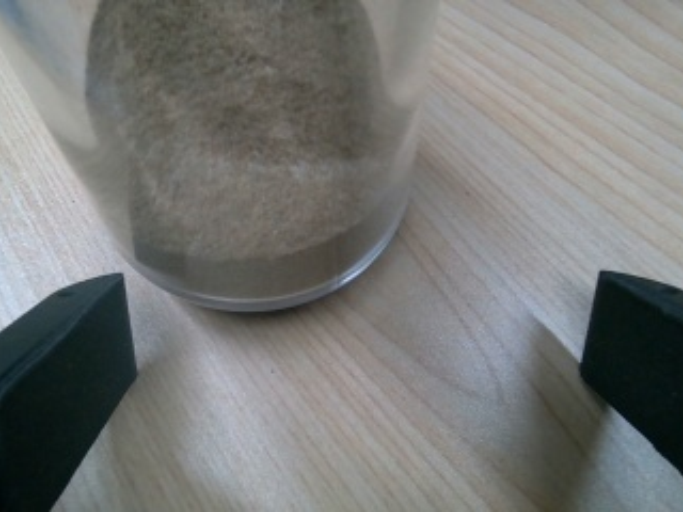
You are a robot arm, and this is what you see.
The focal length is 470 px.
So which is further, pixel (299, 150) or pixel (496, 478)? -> pixel (496, 478)
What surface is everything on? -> It is on a light surface with a wood grain pattern.
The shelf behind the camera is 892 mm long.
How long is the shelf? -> 892 mm
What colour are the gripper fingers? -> The gripper fingers are black.
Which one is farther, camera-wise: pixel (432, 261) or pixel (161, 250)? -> pixel (432, 261)
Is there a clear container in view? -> Yes, there is a clear container in view.
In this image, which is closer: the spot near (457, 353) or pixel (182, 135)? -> pixel (182, 135)
